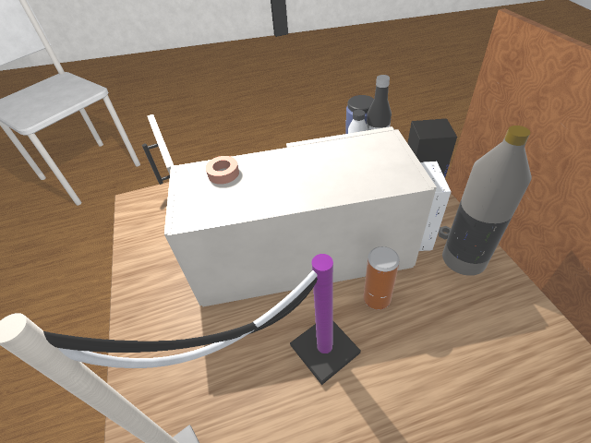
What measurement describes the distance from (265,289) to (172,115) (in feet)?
6.888

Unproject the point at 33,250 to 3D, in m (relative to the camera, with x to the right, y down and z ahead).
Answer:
(-1.228, 0.136, 1.731)

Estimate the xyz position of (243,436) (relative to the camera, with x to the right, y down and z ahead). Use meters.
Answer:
(-0.081, 0.335, 0.576)

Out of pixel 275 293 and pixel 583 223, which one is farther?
pixel 583 223

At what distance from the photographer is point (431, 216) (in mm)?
718

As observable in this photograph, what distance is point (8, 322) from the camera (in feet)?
0.839

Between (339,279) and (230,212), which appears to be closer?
(230,212)

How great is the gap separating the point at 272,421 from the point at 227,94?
2434 millimetres

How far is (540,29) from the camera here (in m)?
0.875

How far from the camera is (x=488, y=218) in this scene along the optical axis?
0.628 m

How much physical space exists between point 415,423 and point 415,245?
30.5 cm

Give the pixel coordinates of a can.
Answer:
(380, 277)

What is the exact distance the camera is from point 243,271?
681mm

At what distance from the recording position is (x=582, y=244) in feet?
3.026

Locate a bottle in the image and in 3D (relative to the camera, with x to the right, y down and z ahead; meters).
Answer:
[488, 204], at (0.319, -0.028, 0.609)

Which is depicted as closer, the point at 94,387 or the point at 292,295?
the point at 94,387

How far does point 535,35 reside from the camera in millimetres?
894

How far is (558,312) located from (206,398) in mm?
649

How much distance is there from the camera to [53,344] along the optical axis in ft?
0.912
